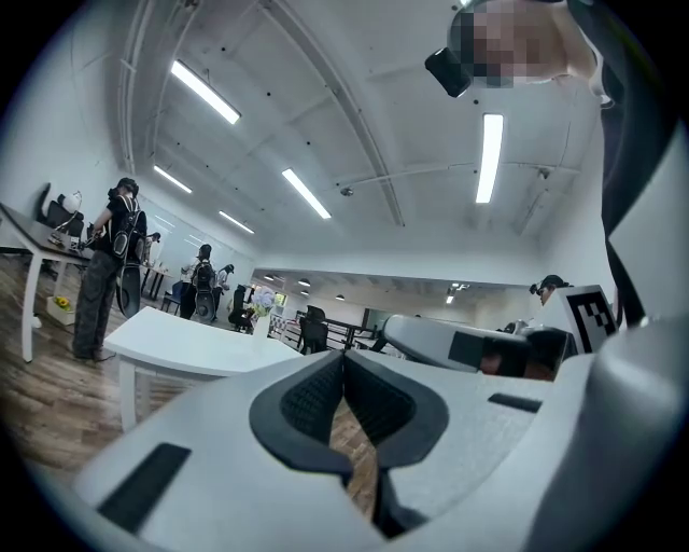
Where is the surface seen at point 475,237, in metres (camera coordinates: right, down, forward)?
(2.664, -0.709, 2.709)

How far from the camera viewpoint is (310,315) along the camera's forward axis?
2.045 metres

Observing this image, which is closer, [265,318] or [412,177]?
[265,318]

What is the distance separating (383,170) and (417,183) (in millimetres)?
689

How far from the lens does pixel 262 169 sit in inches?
123.75

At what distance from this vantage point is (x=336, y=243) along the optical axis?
440.1 cm

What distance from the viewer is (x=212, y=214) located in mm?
4412

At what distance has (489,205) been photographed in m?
2.066

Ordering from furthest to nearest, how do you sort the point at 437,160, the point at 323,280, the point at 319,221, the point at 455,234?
the point at 323,280, the point at 319,221, the point at 455,234, the point at 437,160

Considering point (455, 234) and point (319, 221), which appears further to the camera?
point (319, 221)

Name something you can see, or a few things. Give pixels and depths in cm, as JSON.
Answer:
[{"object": "flowers", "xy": [263, 298], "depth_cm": 74.8}]

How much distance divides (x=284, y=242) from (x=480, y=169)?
560.0cm

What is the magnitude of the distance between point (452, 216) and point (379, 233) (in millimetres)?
1690

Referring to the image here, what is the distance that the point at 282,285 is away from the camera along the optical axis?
6765 mm

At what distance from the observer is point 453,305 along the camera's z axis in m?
5.088

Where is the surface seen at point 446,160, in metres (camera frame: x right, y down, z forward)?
(1.574, -1.723, 1.938)

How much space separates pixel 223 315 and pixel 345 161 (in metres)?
5.889

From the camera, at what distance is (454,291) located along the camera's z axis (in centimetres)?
484.9
